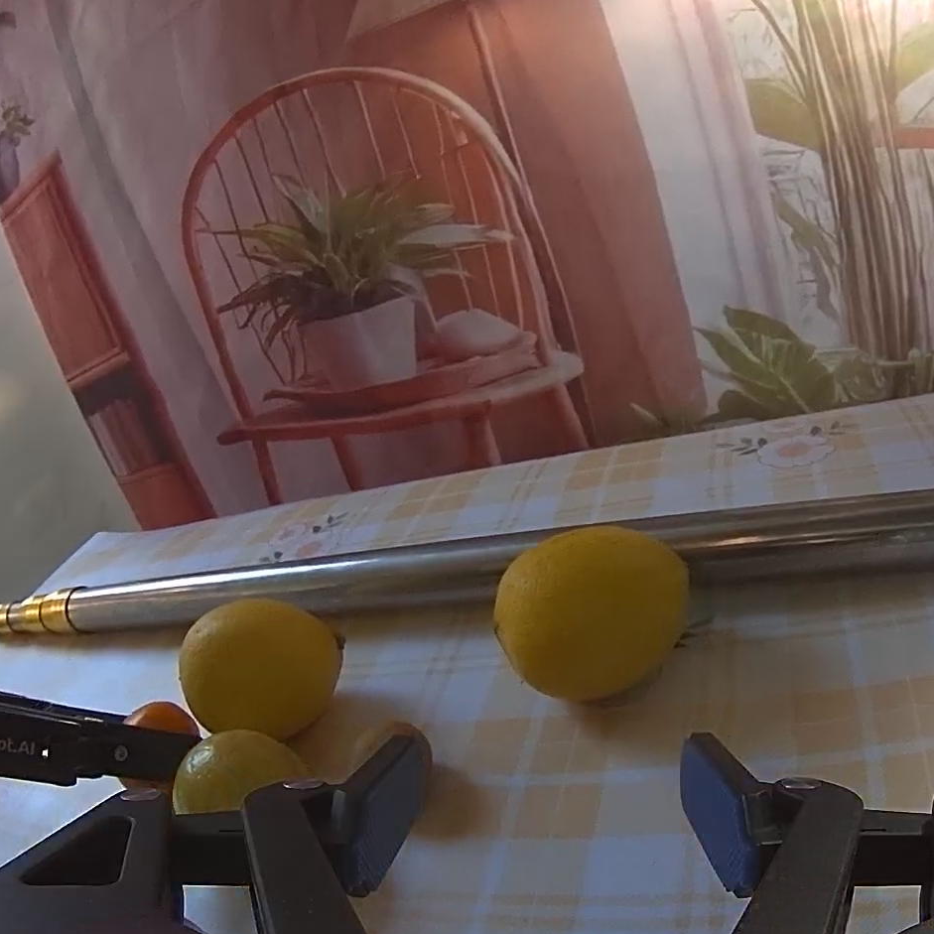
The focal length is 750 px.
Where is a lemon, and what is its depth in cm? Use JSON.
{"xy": [593, 608], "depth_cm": 21.7}
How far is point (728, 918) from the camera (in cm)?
16.4
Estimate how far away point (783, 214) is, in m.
0.538
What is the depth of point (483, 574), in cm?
29.0
